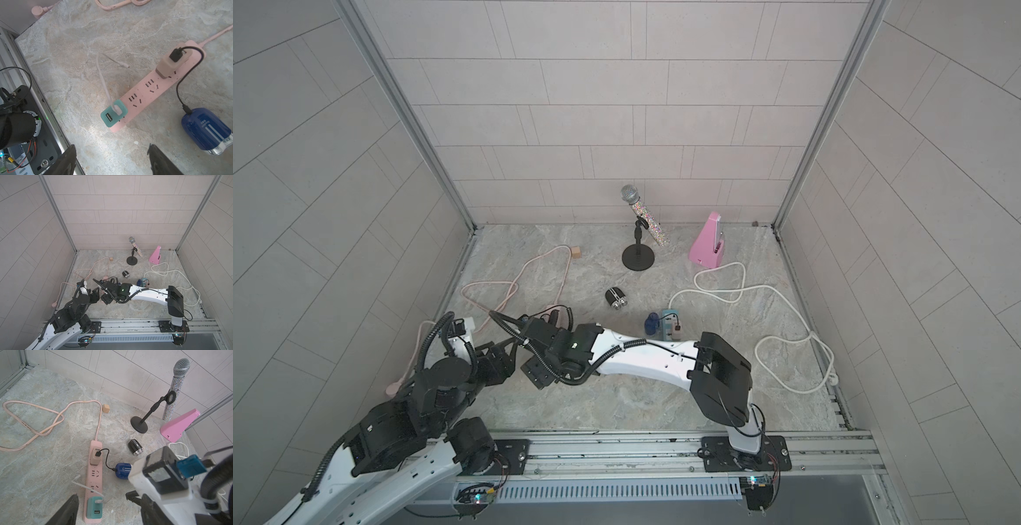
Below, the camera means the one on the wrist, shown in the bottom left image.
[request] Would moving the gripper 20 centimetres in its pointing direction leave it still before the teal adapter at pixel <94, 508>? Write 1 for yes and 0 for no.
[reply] 0
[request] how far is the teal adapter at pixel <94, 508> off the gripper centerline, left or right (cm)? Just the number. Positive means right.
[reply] -4
